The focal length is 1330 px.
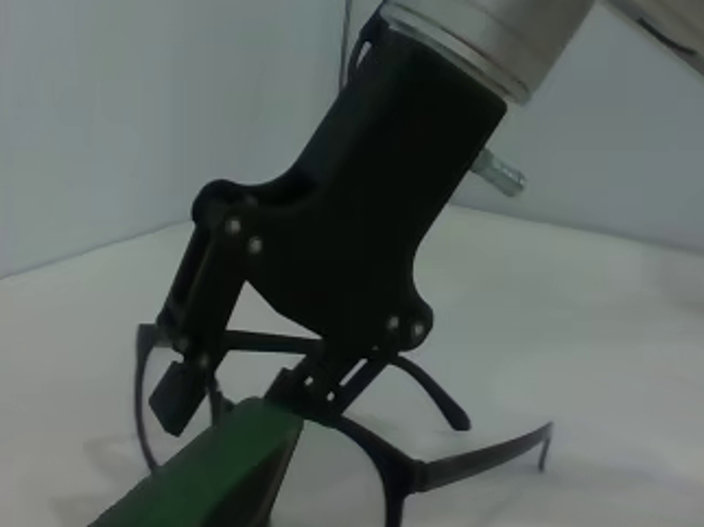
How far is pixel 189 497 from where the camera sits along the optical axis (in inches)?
11.69

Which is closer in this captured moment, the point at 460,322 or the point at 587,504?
the point at 587,504

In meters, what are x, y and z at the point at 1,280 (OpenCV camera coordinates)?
(-0.177, 0.009, 0.668)

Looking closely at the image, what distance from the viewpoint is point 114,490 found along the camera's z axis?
0.469m

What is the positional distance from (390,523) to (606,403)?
6.82 inches

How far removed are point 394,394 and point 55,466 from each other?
163mm

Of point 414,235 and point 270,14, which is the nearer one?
point 414,235

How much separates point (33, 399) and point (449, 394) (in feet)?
0.587

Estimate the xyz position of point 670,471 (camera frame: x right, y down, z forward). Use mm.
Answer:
(124, 81, 537)

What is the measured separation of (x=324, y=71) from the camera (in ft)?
3.084

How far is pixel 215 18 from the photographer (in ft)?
2.599

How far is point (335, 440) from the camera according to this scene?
53.1 centimetres

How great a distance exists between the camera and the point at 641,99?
0.877 meters

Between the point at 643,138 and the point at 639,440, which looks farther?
the point at 643,138

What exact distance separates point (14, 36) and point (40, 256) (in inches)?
4.84

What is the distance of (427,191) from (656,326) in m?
0.366

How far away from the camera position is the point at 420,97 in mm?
375

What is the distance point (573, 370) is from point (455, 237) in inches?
9.13

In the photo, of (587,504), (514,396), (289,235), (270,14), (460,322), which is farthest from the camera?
(270,14)

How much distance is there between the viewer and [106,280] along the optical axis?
691 mm

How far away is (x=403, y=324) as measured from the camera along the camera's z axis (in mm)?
401

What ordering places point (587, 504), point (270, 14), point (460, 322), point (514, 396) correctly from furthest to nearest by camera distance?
point (270, 14)
point (460, 322)
point (514, 396)
point (587, 504)

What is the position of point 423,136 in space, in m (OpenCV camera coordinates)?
(0.020, -0.036, 0.378)
